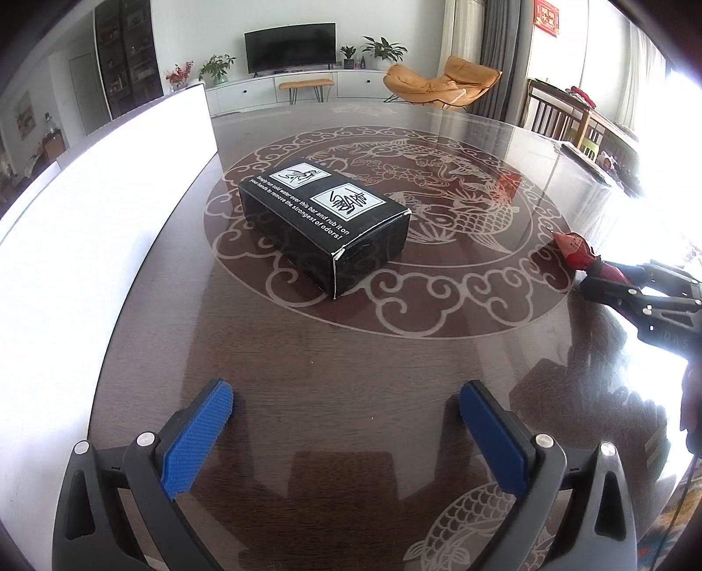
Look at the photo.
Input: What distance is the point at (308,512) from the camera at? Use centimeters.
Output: approx. 8.3 cm
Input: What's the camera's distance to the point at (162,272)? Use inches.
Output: approx. 6.3 in
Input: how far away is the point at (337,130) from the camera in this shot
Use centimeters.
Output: approx. 31.3 cm
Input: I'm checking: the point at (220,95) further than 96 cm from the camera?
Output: yes
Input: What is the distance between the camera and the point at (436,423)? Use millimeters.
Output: approx. 105 mm
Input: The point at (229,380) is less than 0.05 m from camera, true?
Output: no
